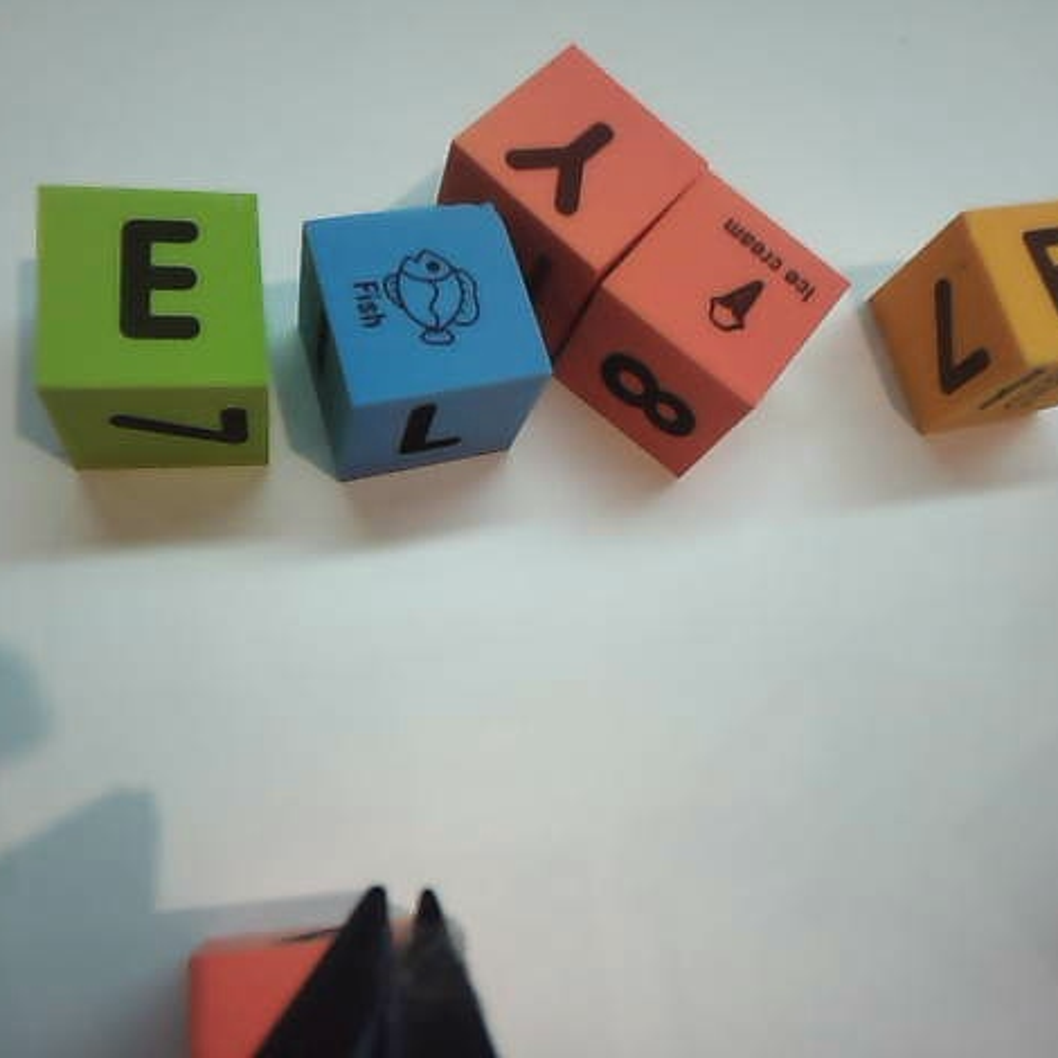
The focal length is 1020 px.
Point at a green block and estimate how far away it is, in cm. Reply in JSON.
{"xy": [151, 361], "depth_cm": 22.8}
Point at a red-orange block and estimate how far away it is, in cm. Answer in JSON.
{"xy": [716, 298], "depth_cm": 26.4}
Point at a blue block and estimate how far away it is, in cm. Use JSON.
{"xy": [417, 316], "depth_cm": 24.5}
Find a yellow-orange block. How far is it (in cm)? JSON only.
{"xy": [1023, 305], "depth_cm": 28.6}
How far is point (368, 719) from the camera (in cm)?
26.2
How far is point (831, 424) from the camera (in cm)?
32.0
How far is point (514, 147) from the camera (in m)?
0.266
